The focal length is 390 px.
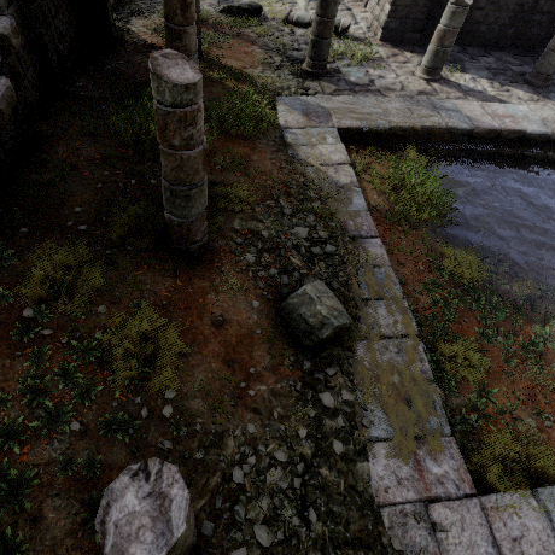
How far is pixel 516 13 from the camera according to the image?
42.1 ft

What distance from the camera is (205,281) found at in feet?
17.1

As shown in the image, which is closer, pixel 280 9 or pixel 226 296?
pixel 226 296

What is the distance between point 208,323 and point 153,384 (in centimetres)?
109

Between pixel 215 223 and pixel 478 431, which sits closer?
pixel 478 431

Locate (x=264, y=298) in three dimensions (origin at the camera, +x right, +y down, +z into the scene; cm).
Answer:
(-19, 27, 539)

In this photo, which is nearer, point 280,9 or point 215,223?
point 215,223

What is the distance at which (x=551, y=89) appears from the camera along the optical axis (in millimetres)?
11790

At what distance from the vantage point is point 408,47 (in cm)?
1264

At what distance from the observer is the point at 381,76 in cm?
1102

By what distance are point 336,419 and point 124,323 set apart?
270cm

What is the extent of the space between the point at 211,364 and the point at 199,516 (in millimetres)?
1468

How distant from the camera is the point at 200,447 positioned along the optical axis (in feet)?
13.5

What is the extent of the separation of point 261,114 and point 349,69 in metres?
4.68

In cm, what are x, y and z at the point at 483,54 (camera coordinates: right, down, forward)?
(696, -762, 1308)

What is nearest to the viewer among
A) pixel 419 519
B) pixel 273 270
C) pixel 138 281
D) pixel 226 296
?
pixel 419 519

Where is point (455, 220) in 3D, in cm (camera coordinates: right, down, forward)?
(358, -120, 804)

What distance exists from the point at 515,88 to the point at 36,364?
45.5 ft

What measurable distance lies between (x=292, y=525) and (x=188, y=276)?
3008mm

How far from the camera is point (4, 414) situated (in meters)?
3.51

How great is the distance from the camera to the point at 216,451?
413cm

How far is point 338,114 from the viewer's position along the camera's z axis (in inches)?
346

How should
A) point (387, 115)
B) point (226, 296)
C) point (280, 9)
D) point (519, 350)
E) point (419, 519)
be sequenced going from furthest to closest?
1. point (280, 9)
2. point (387, 115)
3. point (519, 350)
4. point (226, 296)
5. point (419, 519)
